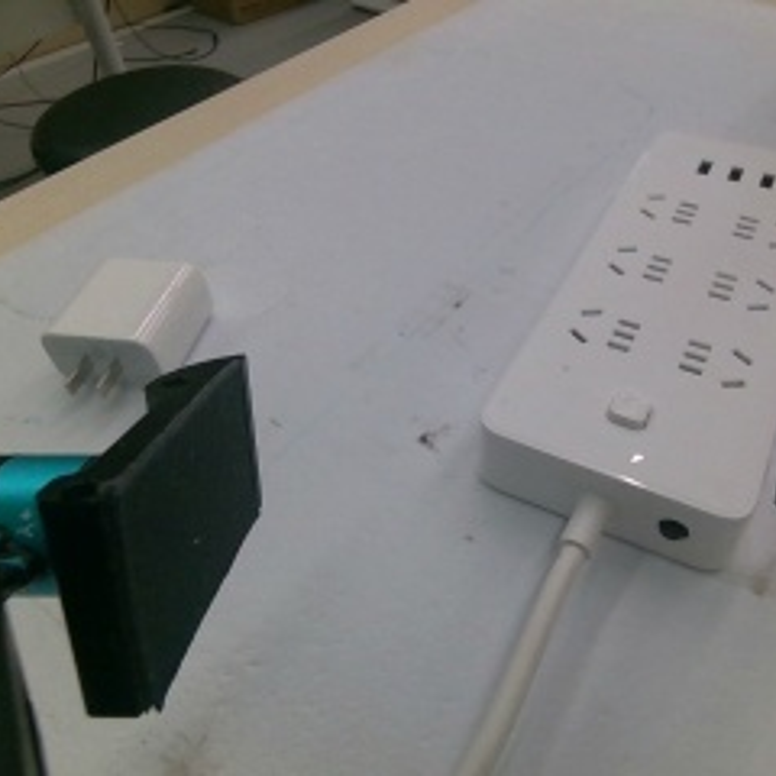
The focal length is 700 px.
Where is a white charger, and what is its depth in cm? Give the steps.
Location: (121, 337)
Opposite edges: (54, 358), (204, 283)
Apparent span = √((204 − 54)² + (358 − 283)²) = 168 px
Actual span ≈ 6.4 cm
Depth = focal length × actual span / apparent span = 700 × 6.4 / 168 = 26.7 cm
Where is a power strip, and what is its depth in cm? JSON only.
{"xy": [635, 409], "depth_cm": 22.0}
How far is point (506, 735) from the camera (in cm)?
17.8
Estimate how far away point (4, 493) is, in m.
0.077
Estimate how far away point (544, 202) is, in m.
0.360
